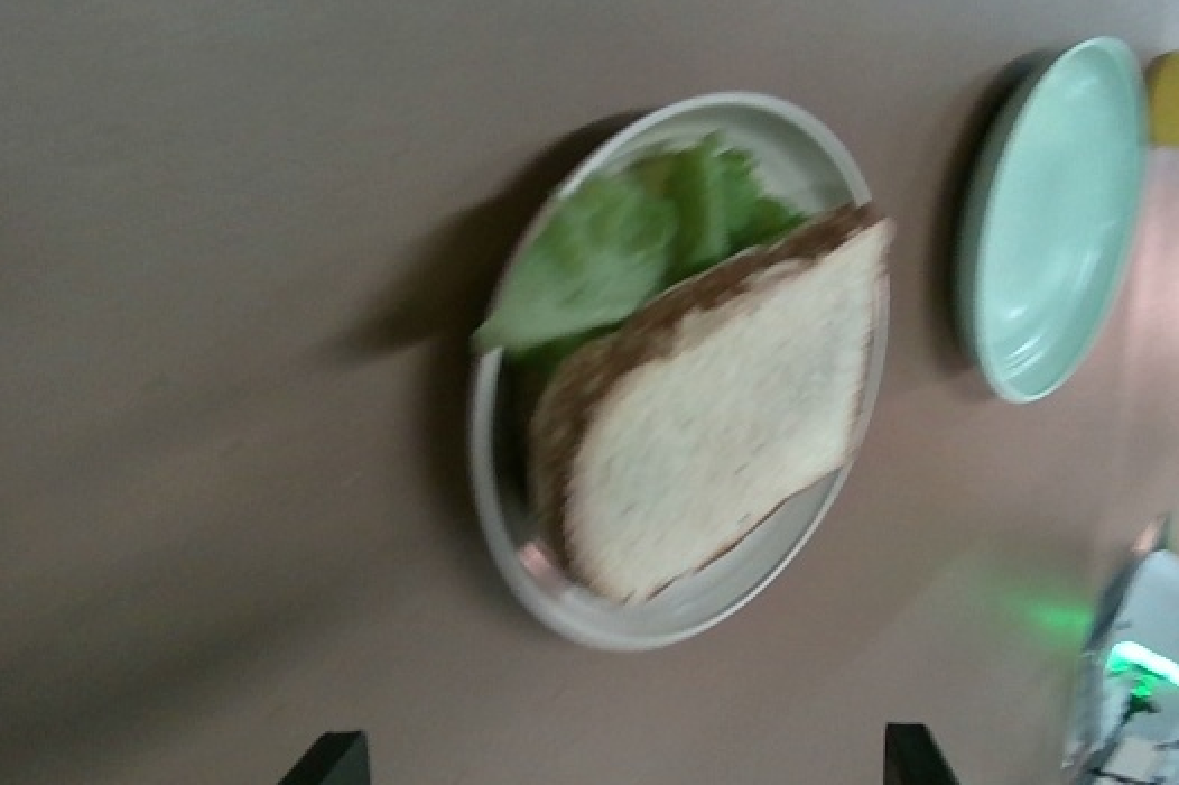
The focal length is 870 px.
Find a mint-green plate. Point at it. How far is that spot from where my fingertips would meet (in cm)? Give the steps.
Where the fingertips would meet: pixel (634, 746), depth: about 16.4 cm
Mint-green plate: pixel (1052, 200), depth: about 51.5 cm
Ahead = object depth - fingertip depth = 51.5 - 16.4 = 35.1 cm
Right of the fingertips: about 22.7 cm
Down from the fingertips: about -19.1 cm
Total distance = sqrt(ahead^2 + right^2 + down^2) = sqrt(35.1^2 + 22.7^2 + (-19.1)^2) = 46.0 cm
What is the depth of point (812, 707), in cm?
48.2
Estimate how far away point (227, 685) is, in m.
0.240
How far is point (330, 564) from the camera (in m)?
0.253
